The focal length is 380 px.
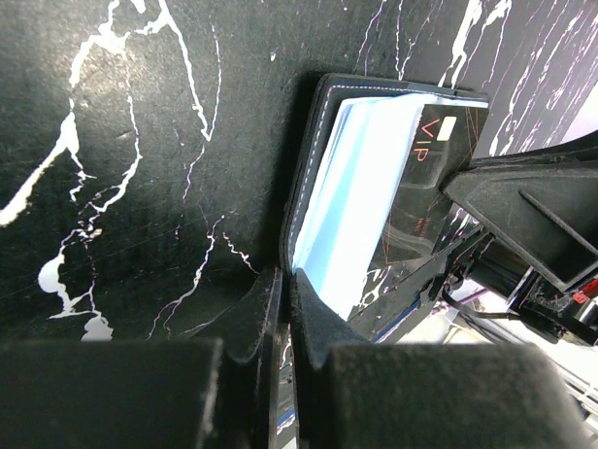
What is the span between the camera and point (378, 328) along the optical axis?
339 mm

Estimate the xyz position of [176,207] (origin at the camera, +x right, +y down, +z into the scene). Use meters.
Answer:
(-0.032, -0.004, 0.098)

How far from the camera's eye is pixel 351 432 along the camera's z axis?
2.9cm

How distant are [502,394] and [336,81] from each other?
97mm

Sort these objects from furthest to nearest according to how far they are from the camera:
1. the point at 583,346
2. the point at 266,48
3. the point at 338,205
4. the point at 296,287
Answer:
the point at 583,346 → the point at 338,205 → the point at 296,287 → the point at 266,48

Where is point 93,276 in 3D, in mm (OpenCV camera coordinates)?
(-49, 13, 90)

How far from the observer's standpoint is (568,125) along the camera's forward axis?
1.856 feet

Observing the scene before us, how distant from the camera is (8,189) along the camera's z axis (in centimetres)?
6.7

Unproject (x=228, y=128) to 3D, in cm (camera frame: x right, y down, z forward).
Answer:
(-1.8, -2.5, 9.8)

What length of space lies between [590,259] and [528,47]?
141 millimetres

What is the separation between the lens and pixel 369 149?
0.14 meters

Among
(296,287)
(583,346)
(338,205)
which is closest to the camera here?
(296,287)

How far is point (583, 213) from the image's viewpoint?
18.6cm

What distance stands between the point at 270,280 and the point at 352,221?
0.148 feet

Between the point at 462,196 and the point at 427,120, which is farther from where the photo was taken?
the point at 462,196

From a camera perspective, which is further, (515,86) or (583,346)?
(583,346)

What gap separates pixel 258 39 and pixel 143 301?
0.250 feet

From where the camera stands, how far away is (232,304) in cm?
14.1

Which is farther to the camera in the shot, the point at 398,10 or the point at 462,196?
the point at 462,196

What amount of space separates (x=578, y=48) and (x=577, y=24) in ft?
0.19

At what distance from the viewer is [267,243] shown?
0.14 metres

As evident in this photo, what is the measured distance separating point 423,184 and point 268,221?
91 mm

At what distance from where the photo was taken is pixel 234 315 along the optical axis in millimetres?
93
